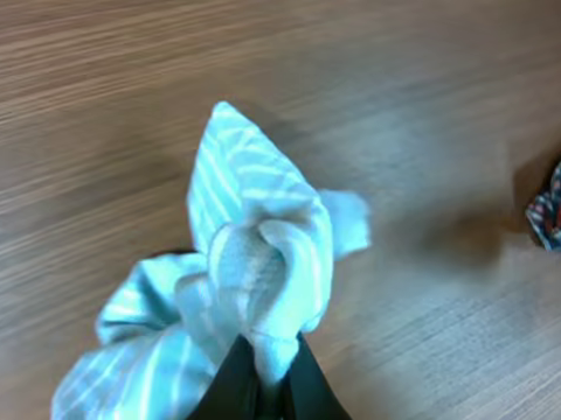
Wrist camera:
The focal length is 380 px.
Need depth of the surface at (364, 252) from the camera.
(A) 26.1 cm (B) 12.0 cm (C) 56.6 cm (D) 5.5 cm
(A)
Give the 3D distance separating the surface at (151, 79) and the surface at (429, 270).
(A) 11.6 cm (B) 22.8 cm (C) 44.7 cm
(B)
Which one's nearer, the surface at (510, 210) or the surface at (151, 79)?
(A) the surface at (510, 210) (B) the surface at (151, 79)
(B)
